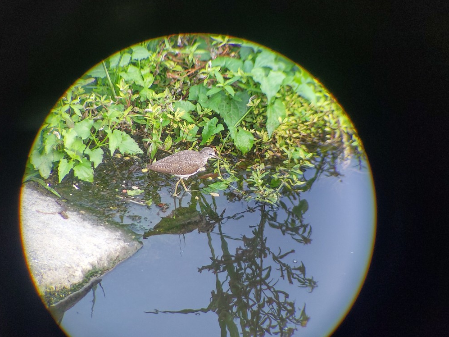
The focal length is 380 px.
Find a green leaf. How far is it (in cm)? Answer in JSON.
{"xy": [230, 106], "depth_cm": 108.4}
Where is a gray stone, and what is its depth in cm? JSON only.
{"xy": [67, 242], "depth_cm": 97.7}
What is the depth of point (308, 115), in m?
1.106
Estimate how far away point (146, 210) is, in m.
1.106
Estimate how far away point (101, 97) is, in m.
1.110
